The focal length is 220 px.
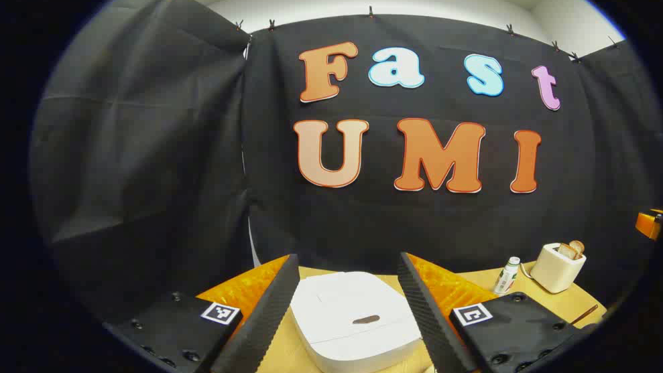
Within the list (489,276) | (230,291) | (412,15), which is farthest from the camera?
(412,15)

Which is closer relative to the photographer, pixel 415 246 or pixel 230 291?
pixel 230 291

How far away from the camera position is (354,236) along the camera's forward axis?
2.947 feet

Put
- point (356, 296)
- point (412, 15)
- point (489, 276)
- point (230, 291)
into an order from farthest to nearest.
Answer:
1. point (412, 15)
2. point (489, 276)
3. point (356, 296)
4. point (230, 291)

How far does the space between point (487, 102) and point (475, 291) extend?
0.932 meters

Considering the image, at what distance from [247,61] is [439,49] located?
0.978 m

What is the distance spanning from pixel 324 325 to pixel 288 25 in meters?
1.410

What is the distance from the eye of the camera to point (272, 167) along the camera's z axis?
38.29 inches

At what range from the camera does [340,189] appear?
890 millimetres

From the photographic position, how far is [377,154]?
0.823 m

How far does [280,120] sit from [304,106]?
0.440 ft

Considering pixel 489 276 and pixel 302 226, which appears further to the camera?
pixel 302 226

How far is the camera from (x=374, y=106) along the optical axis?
803mm

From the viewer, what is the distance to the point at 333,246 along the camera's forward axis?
936 mm

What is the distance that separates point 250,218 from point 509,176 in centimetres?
120.7

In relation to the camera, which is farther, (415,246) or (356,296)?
(415,246)

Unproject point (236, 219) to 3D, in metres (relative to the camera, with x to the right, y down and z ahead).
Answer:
(-0.448, 0.184, 0.930)

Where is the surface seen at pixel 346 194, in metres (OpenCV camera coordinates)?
(0.063, 0.038, 0.884)

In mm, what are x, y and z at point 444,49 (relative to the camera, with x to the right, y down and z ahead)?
(494, -689, 672)

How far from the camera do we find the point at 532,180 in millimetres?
619

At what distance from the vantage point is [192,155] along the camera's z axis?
0.706 meters

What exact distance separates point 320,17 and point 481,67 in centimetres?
89.6

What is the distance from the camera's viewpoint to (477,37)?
601 mm
